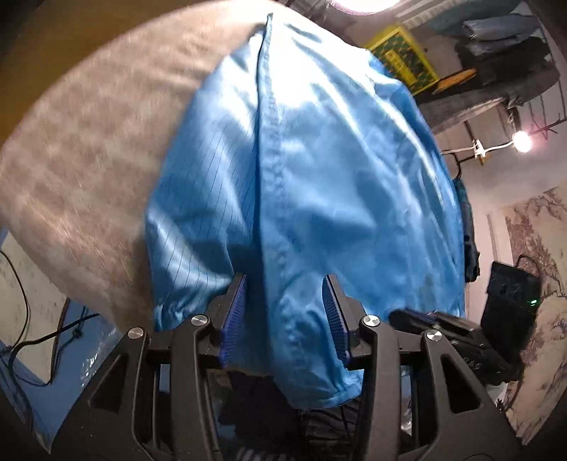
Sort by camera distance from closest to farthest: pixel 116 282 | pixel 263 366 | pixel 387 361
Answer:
pixel 387 361
pixel 116 282
pixel 263 366

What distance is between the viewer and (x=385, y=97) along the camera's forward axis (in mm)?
391

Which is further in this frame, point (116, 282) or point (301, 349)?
point (301, 349)

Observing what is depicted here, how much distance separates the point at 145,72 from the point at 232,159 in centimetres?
12.9

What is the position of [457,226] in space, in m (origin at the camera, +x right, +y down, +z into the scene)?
(0.478, -0.001, 0.462)

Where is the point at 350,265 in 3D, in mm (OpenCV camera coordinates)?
(56, 32, 174)

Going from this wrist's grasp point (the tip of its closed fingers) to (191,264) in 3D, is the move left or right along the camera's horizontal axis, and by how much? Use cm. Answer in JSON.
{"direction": "left", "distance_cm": 4.9}

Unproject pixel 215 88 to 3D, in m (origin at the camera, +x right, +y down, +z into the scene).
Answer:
(-0.059, -0.120, 0.156)

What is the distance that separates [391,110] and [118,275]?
523 mm

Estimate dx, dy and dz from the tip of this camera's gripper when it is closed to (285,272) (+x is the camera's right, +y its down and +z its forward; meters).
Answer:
(0.001, -0.006, 0.005)

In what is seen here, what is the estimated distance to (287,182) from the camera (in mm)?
159

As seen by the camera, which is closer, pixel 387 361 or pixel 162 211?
pixel 387 361

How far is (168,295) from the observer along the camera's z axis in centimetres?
9.8

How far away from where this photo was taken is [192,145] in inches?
5.17

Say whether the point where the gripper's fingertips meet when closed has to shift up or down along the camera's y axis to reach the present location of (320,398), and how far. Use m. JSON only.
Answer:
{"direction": "down", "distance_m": 0.084}

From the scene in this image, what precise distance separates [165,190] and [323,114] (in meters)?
0.185

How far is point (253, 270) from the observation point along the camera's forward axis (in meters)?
0.131

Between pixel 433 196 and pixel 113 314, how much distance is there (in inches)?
19.55

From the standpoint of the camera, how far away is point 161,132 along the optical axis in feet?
0.432

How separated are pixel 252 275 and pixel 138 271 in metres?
0.070

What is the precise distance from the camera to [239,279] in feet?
0.359

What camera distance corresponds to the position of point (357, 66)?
14.21 inches

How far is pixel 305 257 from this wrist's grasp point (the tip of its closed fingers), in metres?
0.027

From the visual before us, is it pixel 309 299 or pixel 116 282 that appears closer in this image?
pixel 116 282

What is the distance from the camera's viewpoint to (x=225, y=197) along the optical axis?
12.8 cm

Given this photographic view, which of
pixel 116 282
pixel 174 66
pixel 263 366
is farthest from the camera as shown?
pixel 174 66

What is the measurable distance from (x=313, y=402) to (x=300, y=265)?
101 millimetres
